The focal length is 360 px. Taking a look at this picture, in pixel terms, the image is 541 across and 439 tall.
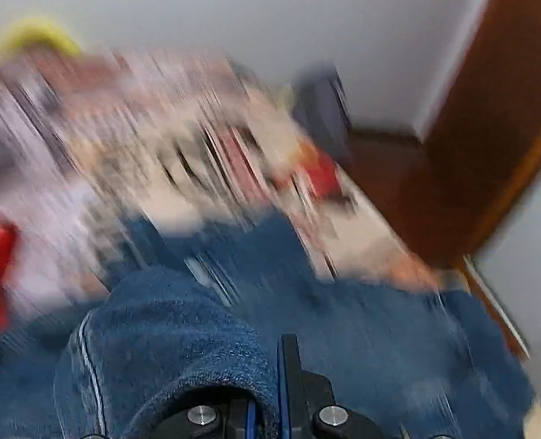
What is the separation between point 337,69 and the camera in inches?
61.67

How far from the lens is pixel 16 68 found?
458 millimetres

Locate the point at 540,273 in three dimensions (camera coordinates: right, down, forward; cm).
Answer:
(86.6, 14.6, 88.8)

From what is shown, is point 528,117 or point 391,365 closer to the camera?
point 391,365

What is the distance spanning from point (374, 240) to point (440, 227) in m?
1.150

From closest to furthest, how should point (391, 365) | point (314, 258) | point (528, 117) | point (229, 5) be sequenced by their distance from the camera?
point (391, 365) < point (314, 258) < point (229, 5) < point (528, 117)

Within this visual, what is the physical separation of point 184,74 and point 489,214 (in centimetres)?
103.6

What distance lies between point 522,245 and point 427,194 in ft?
2.378

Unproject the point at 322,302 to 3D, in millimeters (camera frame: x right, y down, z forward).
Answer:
(53, 83, 347)

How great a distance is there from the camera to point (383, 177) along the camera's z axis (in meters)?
1.637

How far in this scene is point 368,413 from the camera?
0.250 metres

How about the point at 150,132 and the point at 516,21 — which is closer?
the point at 150,132

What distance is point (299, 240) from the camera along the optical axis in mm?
354

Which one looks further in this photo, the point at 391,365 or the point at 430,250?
the point at 430,250

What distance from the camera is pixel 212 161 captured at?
49.4 centimetres

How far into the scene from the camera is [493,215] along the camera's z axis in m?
1.035

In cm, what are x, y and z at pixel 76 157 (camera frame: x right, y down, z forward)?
(-28.8, -10.0, 47.1)

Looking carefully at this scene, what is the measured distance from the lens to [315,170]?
0.581 metres

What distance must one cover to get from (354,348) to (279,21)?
4.466 feet

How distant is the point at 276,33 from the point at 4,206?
127.4 cm

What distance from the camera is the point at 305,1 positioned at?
1.263 m

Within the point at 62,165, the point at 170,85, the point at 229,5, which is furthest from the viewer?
the point at 229,5

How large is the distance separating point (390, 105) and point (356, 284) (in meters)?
1.741
